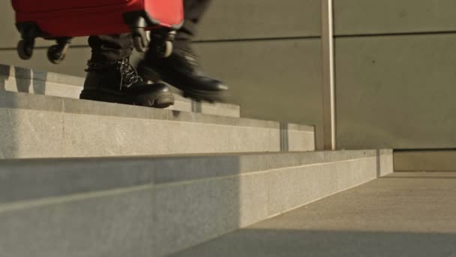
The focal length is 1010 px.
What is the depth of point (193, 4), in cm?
323.5
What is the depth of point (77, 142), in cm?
269.5
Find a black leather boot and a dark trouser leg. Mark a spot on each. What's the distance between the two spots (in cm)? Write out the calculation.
Black leather boot: at (123, 86), depth ≈ 313.4 cm
Dark trouser leg: at (110, 47), depth ≈ 313.4 cm
Difference across the image ≈ 12.7 cm
Depth difference = 313.4 − 313.4 = 0.0 cm
Distance = √(difference across the image² + depth difference²) = √(12.7² + 0.0²) = 12.7 cm
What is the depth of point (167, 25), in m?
3.02
